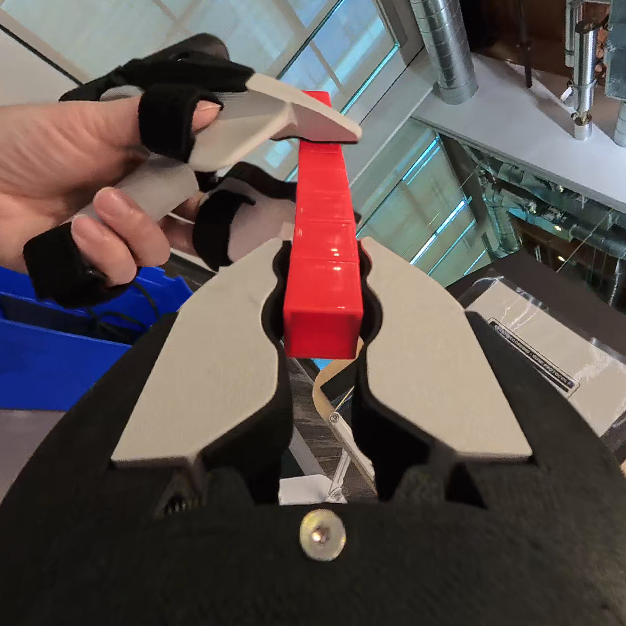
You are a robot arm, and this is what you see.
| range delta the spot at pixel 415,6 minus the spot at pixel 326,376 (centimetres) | 189.4 |
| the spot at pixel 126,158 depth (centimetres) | 17.6 |
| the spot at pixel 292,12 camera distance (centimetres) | 265.2 |
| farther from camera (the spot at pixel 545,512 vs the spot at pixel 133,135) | spot at pixel 133,135 |
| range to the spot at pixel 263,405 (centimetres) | 7.5 |
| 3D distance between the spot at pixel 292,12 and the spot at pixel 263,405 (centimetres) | 345.3 |
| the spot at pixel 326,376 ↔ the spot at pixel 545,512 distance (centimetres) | 51.3 |
